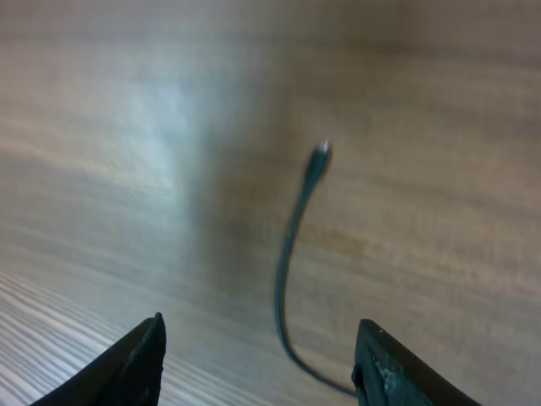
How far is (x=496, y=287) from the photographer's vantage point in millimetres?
241

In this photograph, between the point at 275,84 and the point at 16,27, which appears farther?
the point at 16,27

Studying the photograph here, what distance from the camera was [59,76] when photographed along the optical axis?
15.12 inches

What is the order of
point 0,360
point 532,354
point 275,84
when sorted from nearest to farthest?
point 532,354, point 275,84, point 0,360

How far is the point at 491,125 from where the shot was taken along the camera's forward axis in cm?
25.6

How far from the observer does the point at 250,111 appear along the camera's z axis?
311mm

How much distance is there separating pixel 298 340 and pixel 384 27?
0.820 ft

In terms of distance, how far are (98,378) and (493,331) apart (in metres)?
0.253

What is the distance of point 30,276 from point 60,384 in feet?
0.353

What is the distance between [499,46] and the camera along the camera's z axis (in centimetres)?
26.1

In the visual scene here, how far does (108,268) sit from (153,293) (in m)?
0.054

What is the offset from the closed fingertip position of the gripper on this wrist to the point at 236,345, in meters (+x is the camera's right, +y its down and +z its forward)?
(-0.024, 0.077, 0.191)

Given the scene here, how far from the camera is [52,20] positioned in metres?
0.400

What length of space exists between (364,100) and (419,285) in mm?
142

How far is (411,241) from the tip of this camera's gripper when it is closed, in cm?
19.4

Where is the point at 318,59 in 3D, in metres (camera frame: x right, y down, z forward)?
(0.039, -0.118, 0.300)

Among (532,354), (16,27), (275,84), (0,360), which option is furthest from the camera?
(16,27)

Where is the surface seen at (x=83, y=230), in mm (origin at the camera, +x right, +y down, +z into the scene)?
(-179, 27, 345)

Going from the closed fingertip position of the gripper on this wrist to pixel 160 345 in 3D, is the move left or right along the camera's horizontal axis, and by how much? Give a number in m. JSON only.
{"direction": "left", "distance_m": 0.025}

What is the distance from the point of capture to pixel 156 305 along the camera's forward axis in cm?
31.1

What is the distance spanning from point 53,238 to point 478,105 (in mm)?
388

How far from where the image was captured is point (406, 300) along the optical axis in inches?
10.05

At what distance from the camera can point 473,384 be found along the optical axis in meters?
0.237

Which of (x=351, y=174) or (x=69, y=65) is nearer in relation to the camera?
(x=351, y=174)

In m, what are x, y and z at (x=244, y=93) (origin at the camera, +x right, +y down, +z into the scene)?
(-0.023, -0.095, 0.316)

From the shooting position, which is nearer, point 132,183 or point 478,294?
point 478,294

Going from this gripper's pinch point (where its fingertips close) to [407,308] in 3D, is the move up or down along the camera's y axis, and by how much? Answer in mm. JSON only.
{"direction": "down", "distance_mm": 38}
